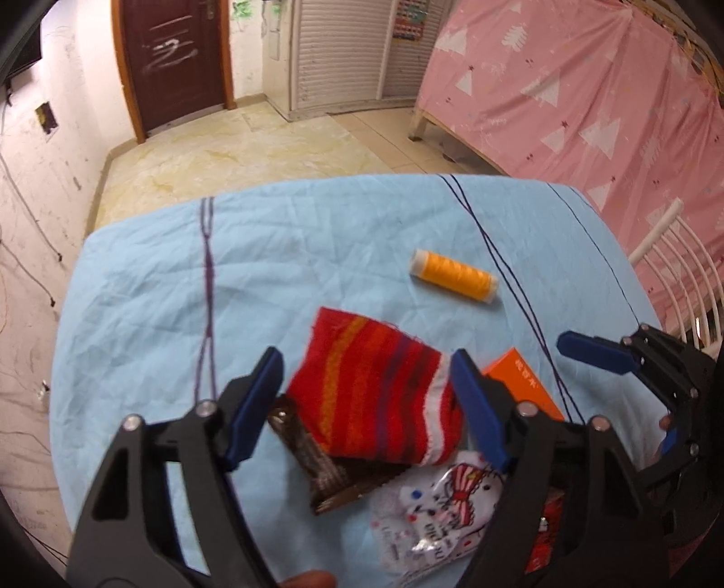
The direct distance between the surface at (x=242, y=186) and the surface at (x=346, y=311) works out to 141cm.
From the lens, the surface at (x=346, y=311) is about 15cm away.
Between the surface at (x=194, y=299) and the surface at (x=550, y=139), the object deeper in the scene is the surface at (x=550, y=139).
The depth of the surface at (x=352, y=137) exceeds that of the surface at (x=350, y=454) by 158cm.
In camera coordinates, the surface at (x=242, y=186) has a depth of 130cm.
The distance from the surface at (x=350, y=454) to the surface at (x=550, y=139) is 149cm.
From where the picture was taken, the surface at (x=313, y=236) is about 18cm away.
